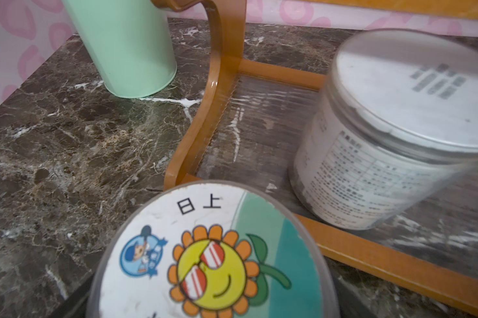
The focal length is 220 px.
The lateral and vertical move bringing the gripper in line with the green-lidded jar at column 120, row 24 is 9cm to the left and 10cm up.
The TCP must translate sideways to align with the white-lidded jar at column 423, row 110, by 9cm to the right.
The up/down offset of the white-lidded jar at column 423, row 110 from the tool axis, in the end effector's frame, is 6cm up.
